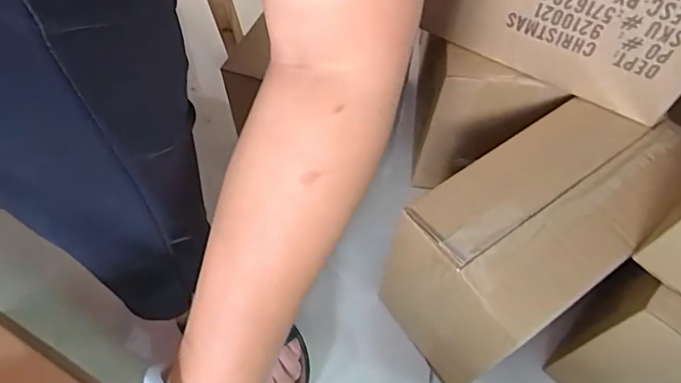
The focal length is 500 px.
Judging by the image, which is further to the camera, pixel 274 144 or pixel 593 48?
pixel 593 48

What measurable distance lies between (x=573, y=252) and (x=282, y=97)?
24.2cm

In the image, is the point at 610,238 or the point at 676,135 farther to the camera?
the point at 676,135

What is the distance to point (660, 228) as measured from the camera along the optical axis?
12.88 inches

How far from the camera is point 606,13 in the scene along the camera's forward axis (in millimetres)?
359

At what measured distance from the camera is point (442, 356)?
0.450m

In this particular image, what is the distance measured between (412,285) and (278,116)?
0.814 ft

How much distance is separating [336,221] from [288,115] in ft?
0.199

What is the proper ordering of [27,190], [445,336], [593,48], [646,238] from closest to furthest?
[27,190]
[646,238]
[593,48]
[445,336]

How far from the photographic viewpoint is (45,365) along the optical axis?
0.999 ft

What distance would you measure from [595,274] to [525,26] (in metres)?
0.196

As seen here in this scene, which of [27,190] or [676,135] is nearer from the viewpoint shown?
[27,190]

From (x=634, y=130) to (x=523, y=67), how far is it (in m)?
0.104

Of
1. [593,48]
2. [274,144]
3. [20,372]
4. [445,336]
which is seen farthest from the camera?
[445,336]

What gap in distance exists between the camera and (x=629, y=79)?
38.8 cm

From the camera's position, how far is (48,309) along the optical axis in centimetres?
49.6

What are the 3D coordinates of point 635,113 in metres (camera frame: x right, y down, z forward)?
(0.235, -0.062, 0.409)

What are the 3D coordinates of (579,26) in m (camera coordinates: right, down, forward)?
(0.175, -0.121, 0.377)

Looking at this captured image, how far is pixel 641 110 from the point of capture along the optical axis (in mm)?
404

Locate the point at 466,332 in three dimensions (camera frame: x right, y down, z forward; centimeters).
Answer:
(9.6, 10.8, 38.4)

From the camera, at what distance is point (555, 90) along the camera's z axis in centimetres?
43.1

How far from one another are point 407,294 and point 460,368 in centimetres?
7.7

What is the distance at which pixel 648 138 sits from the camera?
401 millimetres
